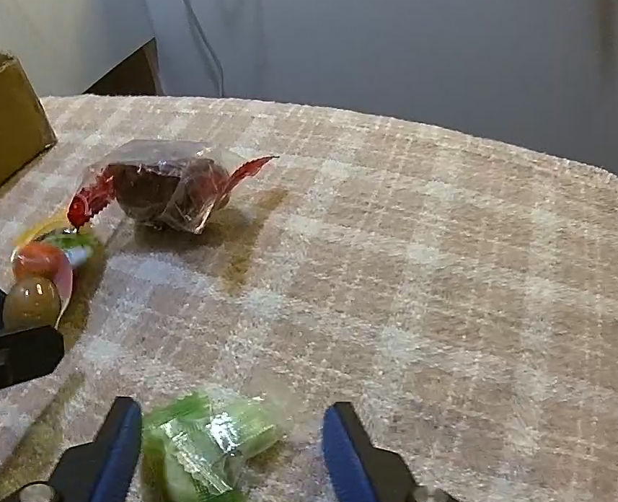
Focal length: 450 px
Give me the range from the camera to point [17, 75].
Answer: 20.3 cm.
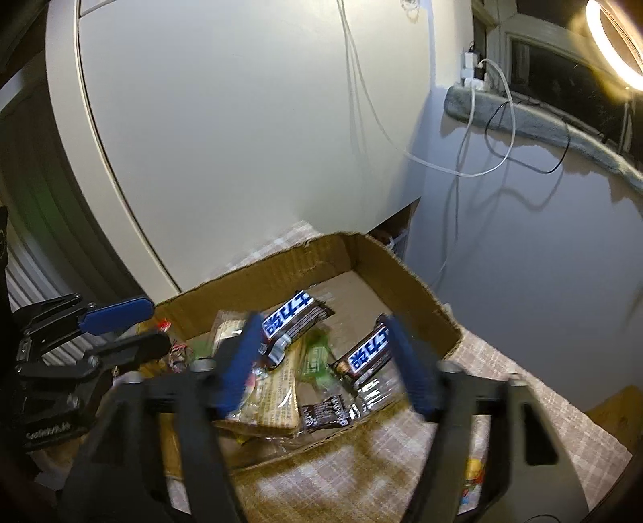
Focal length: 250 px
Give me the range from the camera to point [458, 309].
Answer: 73.4 cm.
